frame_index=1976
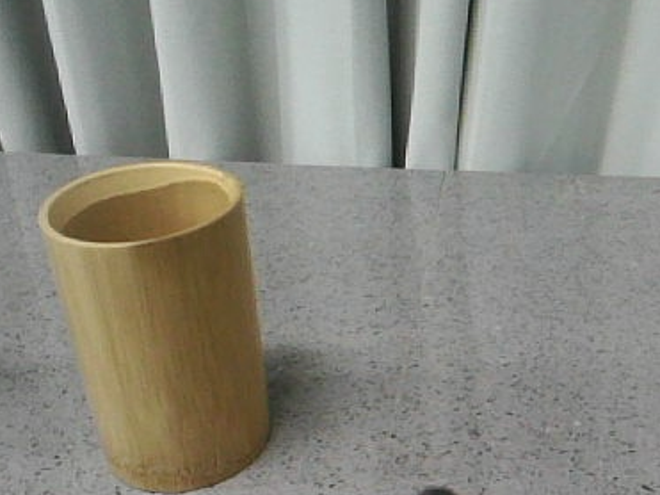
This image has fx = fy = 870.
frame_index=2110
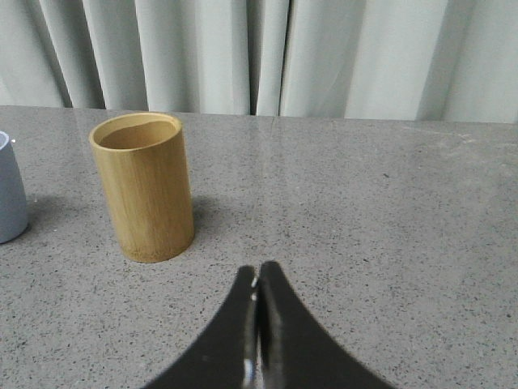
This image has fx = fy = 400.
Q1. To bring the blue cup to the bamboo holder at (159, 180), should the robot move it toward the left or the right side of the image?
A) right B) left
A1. A

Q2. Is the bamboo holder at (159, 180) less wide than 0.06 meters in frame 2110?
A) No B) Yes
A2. A

